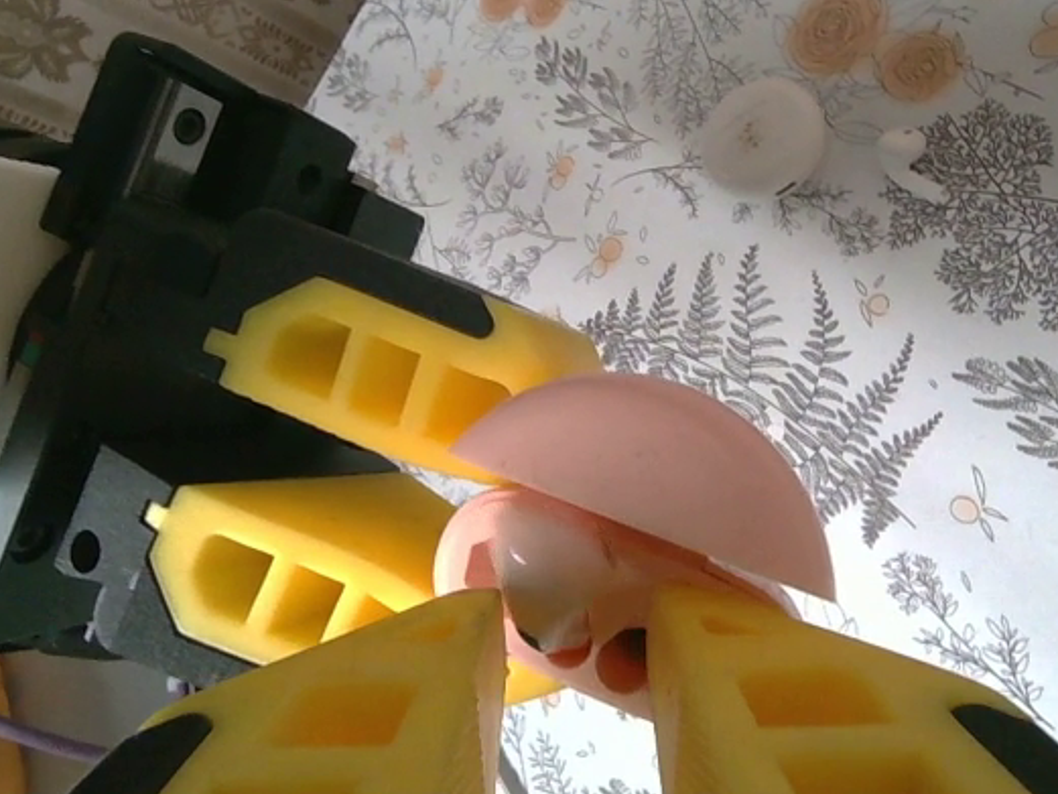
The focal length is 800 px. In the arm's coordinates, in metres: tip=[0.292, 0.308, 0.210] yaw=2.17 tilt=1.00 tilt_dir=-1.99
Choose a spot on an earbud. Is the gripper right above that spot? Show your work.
Earbud: at (545, 575)
Where the gripper would land: (576, 622)
Gap right in the image ~ -0.002 m
Gap up in the image ~ 0.005 m
Image right, in the arm's axes = (cos(yaw), sin(yaw)) = (cos(2.17), sin(2.17)) = (-0.564, 0.826)
Image up, in the arm's axes = (-sin(yaw), cos(yaw)) = (-0.826, -0.564)
Move = gap right * image right + gap up * image up = -0.002 * (-0.564, 0.826) + 0.005 * (-0.826, -0.564) = (-0.003, -0.004) m
Goal = tip + move = (0.292, 0.308) + (-0.003, -0.004) = (0.289, 0.304) m
Length of the move = sqrt((-0.003)**2 + (-0.004)**2) = 0.005 m
Lined up (within 0.02 m)? 0.005 < 0.02, so yes
